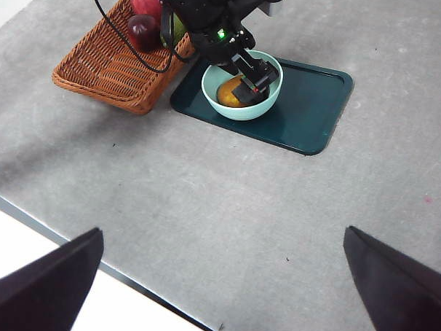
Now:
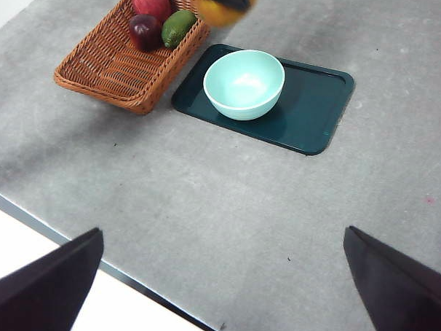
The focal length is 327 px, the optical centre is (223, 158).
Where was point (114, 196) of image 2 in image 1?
[113, 196]
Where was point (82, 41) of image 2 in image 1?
[81, 42]
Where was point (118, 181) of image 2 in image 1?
[117, 181]
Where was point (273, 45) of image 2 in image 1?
[272, 45]
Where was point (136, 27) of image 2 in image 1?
[134, 27]
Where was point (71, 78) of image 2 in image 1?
[70, 78]
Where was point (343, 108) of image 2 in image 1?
[341, 108]
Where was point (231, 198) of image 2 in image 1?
[230, 198]
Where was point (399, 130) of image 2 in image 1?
[397, 130]
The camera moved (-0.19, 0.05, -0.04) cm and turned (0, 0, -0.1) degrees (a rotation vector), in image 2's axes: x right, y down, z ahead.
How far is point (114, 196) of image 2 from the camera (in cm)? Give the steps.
Match in image 1: (113, 196)
Lens distortion: small
With the camera's turn undone = (113, 196) rotated by (0, 0, 0.1) degrees = (113, 196)
Disparity in x = 113 − 114 = -1 px, too small to triangulate
Depth by eye ≈ 47.9 cm
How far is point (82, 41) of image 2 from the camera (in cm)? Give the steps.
Match in image 1: (81, 42)
Lens distortion: small
With the camera's turn undone = (81, 42) rotated by (0, 0, 0.1) degrees = (81, 42)
Disparity in x = 81 − 82 = -1 px, too small to triangulate
Depth by eye ≈ 58.1 cm
